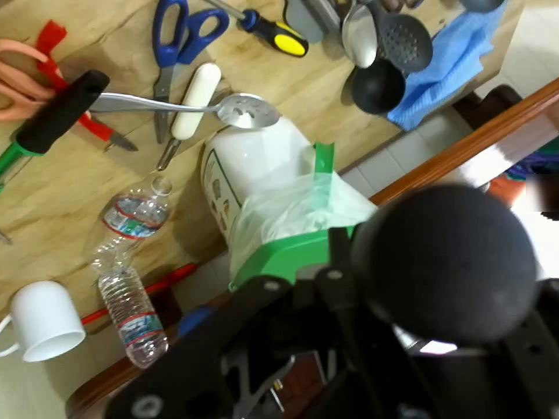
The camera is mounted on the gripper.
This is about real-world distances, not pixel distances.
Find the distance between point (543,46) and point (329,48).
Point (329,48) lies at a distance from point (543,46) of about 598 mm.
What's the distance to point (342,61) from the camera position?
Relative to the camera, point (342,61) sits at a depth of 596 mm.
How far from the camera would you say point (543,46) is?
The z-distance from the camera to point (543,46) is 872 mm.
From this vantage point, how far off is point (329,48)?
The depth at point (329,48) is 559 mm.
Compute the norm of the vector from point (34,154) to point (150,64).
The 3D distance between point (34,154) and point (150,64) comes to 144 mm.
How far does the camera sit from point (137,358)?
The estimated depth of point (137,358) from the camera is 704 mm.
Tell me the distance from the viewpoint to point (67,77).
Measured from the camera, point (67,77) is 408 mm away.
